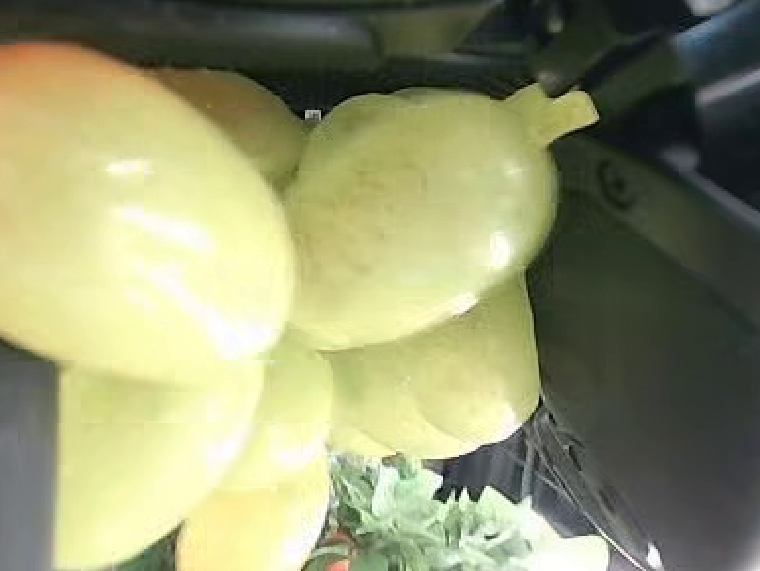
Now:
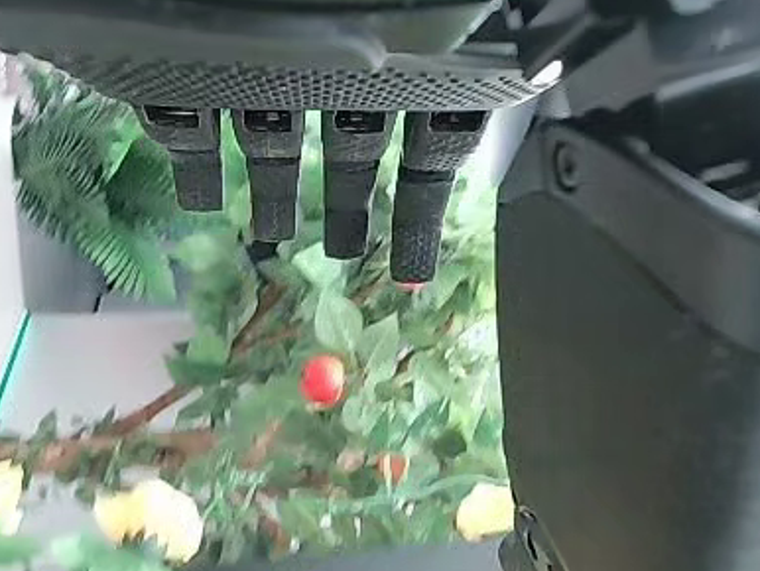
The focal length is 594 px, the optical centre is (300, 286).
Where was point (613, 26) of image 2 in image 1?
on the gripper
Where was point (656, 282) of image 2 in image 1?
on the gripper
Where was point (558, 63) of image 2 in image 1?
on the gripper
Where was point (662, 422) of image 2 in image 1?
on the gripper
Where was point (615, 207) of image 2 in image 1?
on the gripper
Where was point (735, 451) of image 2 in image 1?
on the gripper
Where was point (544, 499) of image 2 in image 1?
on the gripper
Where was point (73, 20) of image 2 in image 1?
on the gripper
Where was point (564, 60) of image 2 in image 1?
on the gripper
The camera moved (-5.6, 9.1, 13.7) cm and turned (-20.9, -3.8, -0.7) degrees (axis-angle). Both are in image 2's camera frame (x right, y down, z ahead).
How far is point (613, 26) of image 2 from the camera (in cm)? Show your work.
Same point in image 1: it moves with the camera, so can't triangulate
Depth ≈ 5.6 cm
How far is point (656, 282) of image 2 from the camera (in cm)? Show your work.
Same point in image 1: it moves with the camera, so can't triangulate
Depth ≈ 5.7 cm
